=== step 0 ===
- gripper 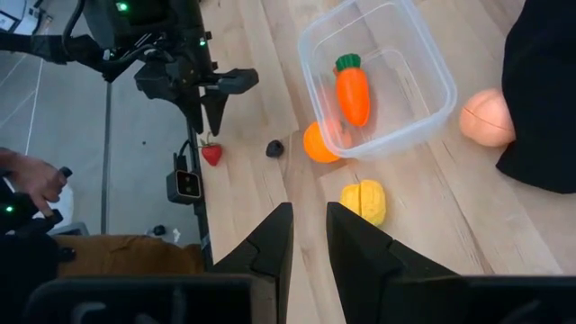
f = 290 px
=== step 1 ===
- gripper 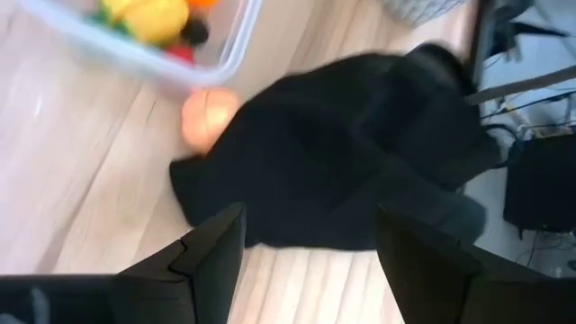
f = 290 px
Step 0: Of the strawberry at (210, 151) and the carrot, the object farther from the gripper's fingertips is the strawberry.
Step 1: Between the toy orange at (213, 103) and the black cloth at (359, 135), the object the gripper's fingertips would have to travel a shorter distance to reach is the black cloth.
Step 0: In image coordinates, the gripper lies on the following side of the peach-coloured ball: left.
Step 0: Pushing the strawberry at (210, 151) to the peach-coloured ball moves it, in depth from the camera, closer
